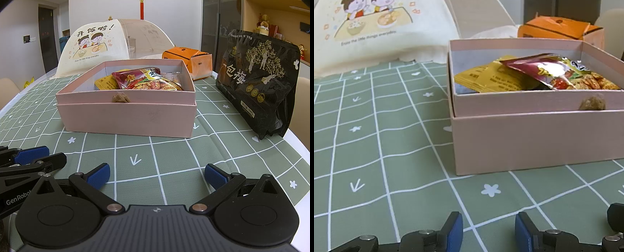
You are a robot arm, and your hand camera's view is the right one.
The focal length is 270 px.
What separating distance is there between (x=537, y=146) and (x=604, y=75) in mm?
179

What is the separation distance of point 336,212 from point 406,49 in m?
0.385

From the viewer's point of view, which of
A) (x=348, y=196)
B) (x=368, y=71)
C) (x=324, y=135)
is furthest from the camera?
(x=368, y=71)

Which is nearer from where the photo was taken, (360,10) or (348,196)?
(348,196)

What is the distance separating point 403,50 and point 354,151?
12.08 inches

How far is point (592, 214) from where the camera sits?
16.5 cm

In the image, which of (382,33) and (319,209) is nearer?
(319,209)

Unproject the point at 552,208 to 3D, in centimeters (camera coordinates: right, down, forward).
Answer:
(5.7, 5.6, 17.3)

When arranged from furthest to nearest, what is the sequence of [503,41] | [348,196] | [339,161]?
[503,41] > [339,161] > [348,196]

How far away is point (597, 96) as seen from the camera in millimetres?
188

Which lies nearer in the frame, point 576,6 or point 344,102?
point 344,102

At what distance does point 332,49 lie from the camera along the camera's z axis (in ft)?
1.596

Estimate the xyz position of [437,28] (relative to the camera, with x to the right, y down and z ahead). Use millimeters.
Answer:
(-61, -188, 496)

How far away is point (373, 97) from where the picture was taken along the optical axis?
0.360 meters

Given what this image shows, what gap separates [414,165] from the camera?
0.222 meters

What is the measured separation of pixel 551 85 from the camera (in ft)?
0.818

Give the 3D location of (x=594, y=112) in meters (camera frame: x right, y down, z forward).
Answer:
(0.096, -0.012, 0.191)

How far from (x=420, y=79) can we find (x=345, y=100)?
0.391ft

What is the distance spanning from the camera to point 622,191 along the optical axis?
182mm

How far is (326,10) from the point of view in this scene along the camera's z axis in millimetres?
494

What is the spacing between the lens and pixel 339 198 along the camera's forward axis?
18.8 cm

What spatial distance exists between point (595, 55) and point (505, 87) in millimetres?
155

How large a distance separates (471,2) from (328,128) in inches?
23.86
